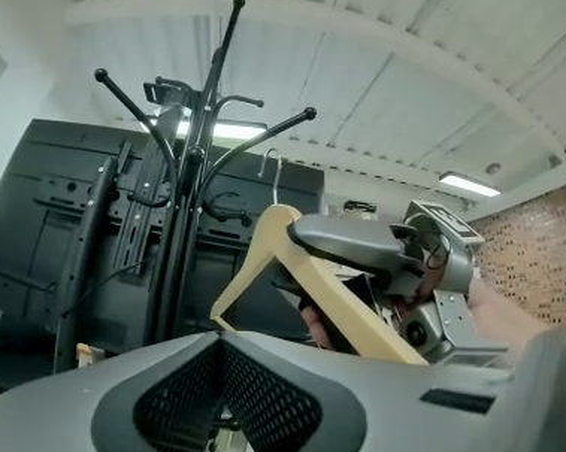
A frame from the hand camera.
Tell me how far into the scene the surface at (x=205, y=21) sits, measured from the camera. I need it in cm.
124cm or so.
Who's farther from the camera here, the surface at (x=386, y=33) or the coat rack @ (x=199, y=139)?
My answer is the surface at (x=386, y=33).
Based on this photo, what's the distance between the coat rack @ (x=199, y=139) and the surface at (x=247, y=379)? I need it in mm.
365mm
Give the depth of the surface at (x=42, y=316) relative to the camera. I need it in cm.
Maybe 37cm.
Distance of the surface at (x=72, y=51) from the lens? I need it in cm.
Depth: 104cm.
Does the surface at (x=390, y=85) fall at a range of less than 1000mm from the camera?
Nope
